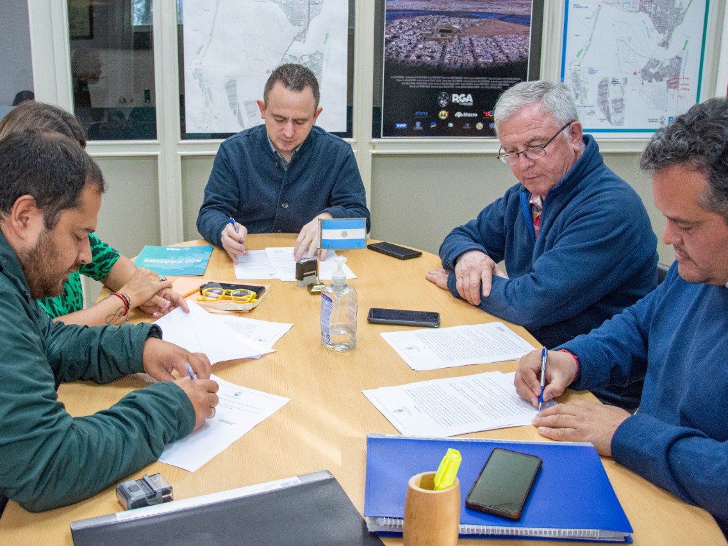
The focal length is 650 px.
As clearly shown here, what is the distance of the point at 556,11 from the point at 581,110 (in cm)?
60

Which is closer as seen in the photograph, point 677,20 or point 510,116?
point 510,116

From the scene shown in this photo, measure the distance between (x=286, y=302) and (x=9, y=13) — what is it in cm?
249

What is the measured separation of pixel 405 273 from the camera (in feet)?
7.62

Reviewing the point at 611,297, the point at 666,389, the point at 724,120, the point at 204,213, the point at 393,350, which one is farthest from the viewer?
the point at 204,213

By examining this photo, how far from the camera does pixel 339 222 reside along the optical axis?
235 centimetres

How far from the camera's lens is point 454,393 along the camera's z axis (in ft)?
4.47

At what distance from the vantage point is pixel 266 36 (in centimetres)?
360

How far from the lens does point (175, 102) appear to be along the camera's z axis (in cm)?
358

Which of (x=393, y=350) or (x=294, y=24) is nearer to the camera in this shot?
(x=393, y=350)

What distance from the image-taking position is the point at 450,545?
32.0 inches

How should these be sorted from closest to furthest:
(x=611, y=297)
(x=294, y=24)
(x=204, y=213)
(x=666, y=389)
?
(x=666, y=389) → (x=611, y=297) → (x=204, y=213) → (x=294, y=24)

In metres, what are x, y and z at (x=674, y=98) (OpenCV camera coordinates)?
(1.93, -1.08, 4.06)

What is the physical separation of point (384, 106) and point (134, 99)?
1395mm

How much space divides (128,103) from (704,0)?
3.46 meters

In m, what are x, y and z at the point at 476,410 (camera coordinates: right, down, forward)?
(0.22, 0.27, 1.29)

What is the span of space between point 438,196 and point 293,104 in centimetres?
157

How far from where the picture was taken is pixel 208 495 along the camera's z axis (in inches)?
38.8

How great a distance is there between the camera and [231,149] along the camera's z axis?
114 inches

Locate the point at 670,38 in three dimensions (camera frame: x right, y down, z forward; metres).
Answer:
(1.87, -1.43, 3.98)

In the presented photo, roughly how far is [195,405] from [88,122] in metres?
2.86

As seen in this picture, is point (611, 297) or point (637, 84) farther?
point (637, 84)

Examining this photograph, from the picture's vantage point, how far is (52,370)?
140 centimetres
